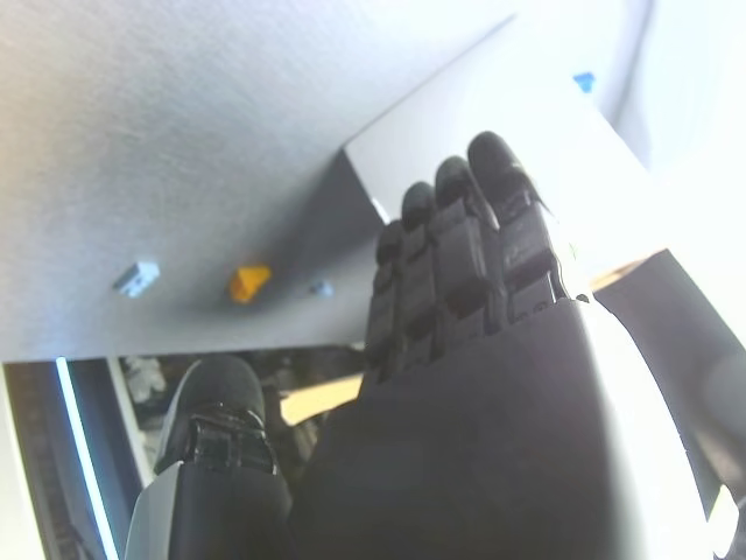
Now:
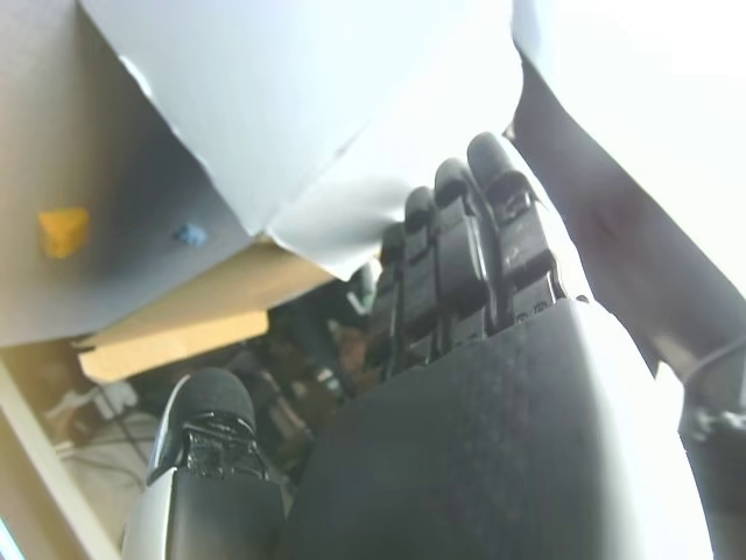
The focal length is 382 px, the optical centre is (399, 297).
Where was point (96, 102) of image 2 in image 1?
[316, 204]
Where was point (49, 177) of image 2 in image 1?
[260, 247]
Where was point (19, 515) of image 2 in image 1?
[115, 495]
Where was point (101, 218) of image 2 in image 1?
[275, 275]
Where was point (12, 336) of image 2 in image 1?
[169, 348]
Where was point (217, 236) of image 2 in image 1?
[339, 292]
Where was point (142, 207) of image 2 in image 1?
[304, 269]
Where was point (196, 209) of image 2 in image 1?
[336, 272]
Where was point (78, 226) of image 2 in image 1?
[263, 281]
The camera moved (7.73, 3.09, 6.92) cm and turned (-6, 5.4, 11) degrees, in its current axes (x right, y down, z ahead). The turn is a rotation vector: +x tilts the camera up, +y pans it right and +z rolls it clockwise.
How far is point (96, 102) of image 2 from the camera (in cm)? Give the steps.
Match in image 1: (316, 204)
Lens distortion: small
With the camera's turn undone = (316, 204) rotated by (6, -5.4, -11) degrees = (253, 180)
Shift in x = 253 - 96 = 157 px
Pixels from centre = 253 - 399 = -146 px
Depth = (focal length * move right - pixels from centre * move ahead) / shift = (382 * 7.73 - (-146) * 6.92) / 157 = (2952.86 - (-1010.32)) / 157 = 3963.18 / 157 = 25.2 cm
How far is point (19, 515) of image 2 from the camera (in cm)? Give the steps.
Match in image 1: (115, 495)
Lens distortion: too large to triangulate
Depth: about 46.1 cm
